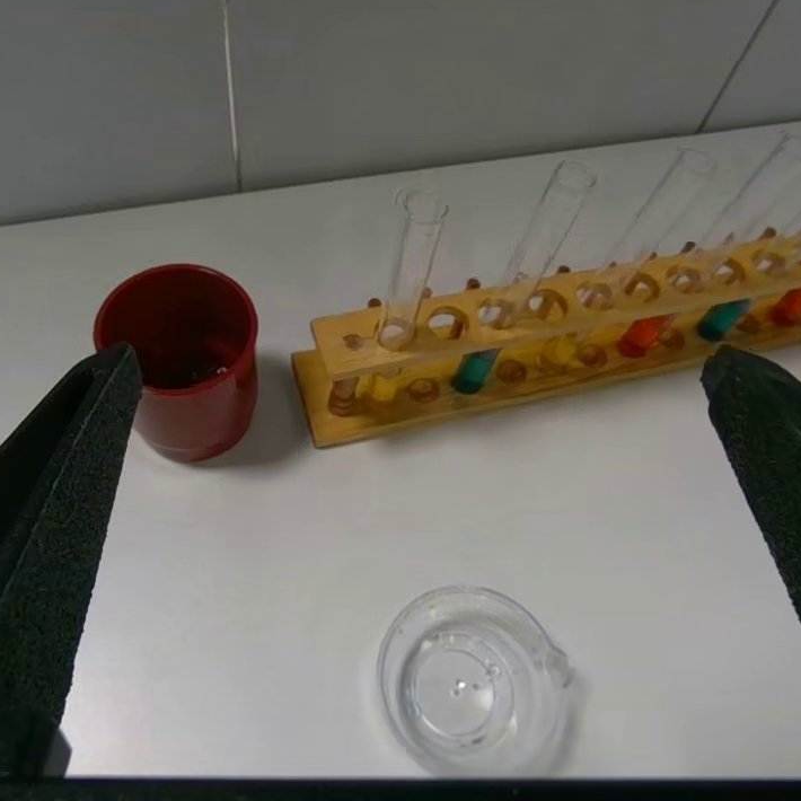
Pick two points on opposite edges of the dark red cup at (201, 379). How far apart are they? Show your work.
Actual span ≈ 11.0 cm
Edges: (145, 270), (235, 444)
Span in pixels = √((235 - 145)² + (444 - 270)²) = 196 px
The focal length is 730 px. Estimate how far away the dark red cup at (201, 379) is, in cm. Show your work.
Distance = focal length · actual span / span in pixels = 730 · 11.0 / 196 = 41.0 cm
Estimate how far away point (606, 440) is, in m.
0.462
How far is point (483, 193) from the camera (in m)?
0.563
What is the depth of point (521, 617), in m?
0.398
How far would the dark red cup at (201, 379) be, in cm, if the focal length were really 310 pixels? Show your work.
Distance = focal length · actual span / span in pixels = 310 · 11.0 / 196 = 17.4 cm
